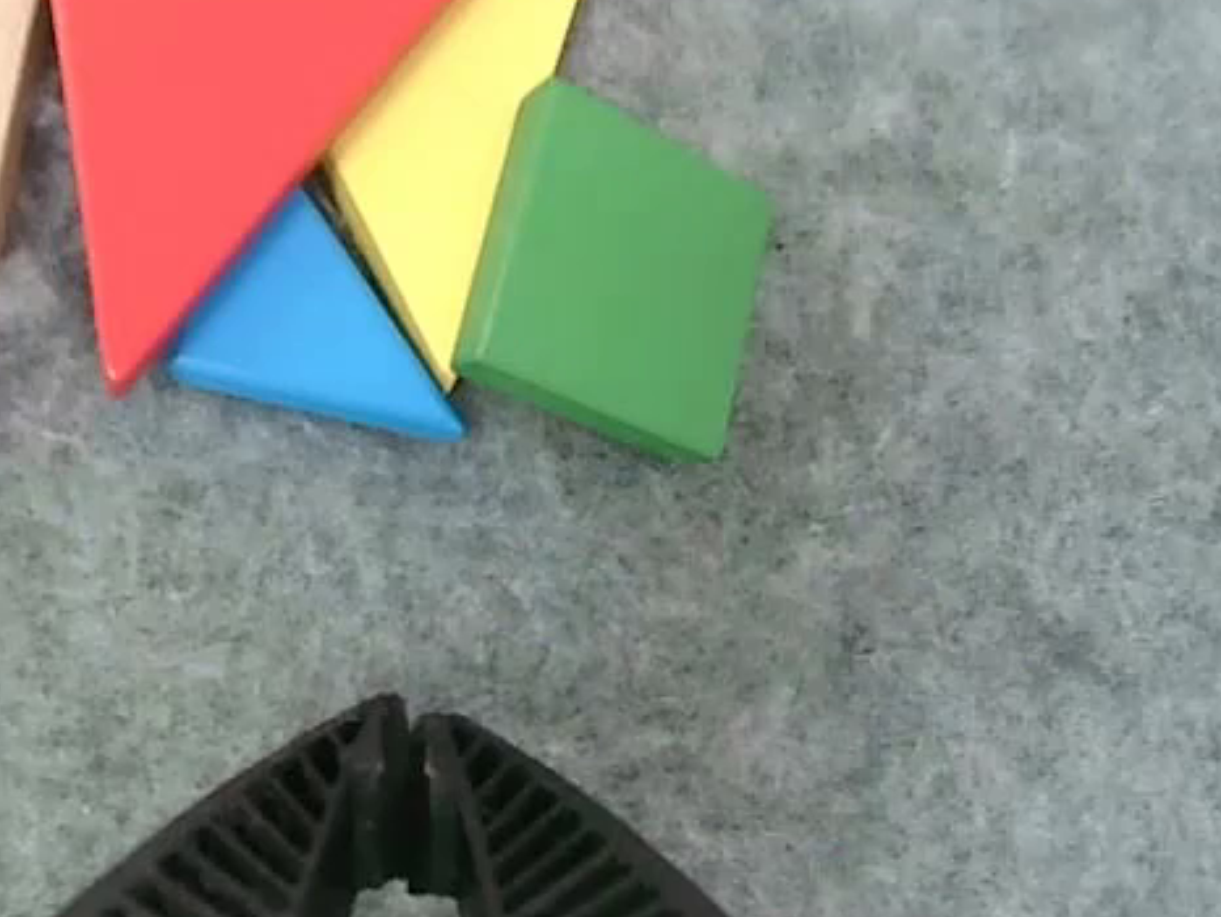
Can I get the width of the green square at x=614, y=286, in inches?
1.3 in
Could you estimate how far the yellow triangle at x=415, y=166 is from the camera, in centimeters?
14.3 cm
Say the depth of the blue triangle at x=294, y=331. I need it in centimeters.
13.6 cm
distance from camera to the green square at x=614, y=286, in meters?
0.144 m
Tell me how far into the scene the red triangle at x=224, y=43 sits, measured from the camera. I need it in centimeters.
13.1 cm
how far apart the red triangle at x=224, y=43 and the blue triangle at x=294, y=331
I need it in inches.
1.3 in
